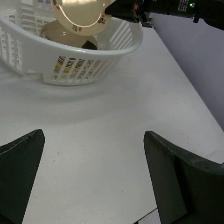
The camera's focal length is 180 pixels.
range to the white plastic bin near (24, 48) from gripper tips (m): 0.298
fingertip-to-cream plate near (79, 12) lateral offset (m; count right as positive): -0.047
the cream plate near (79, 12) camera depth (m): 0.441
